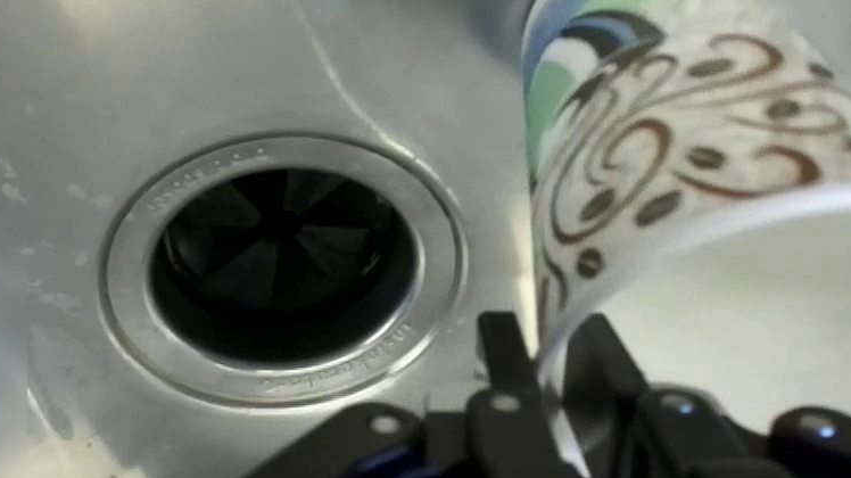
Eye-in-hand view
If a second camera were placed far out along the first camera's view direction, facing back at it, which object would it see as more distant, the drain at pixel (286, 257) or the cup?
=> The cup.
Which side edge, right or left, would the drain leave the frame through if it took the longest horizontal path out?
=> Right.
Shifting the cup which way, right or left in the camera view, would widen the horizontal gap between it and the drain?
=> Right.
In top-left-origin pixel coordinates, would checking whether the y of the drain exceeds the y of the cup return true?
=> Yes.
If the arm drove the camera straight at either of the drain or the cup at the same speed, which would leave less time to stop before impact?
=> The cup.
